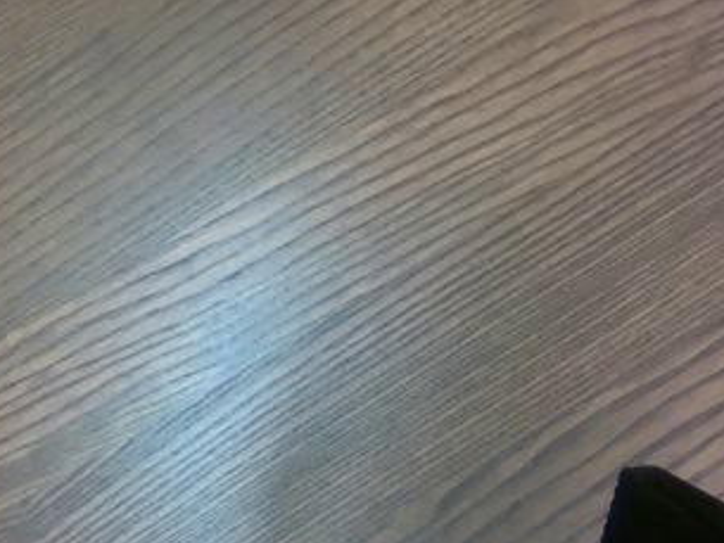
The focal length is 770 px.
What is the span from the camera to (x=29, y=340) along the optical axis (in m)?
0.359

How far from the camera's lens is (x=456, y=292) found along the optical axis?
0.377 m

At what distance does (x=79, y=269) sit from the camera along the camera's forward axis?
36.7 cm

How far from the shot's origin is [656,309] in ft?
1.252

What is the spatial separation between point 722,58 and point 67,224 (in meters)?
0.334

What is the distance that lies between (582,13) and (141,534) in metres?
0.334

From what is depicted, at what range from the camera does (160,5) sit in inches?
15.45

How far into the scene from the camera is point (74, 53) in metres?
0.385

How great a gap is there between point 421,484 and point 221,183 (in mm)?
170

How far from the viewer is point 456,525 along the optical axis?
0.359m

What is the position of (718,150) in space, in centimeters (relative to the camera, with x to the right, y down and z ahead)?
(16.7, -5.9, 39.7)

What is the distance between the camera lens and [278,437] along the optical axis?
360 mm

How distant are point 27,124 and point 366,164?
177 millimetres

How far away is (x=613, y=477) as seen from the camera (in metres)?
0.367

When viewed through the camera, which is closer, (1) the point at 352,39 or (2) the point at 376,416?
(2) the point at 376,416

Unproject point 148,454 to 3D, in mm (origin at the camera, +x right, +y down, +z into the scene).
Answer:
(-100, 86, 355)

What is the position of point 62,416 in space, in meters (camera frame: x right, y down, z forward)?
(-0.143, 0.070, 0.354)

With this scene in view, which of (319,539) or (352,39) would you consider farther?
(352,39)

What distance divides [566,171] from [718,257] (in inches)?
3.05

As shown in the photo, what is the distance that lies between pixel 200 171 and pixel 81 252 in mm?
72
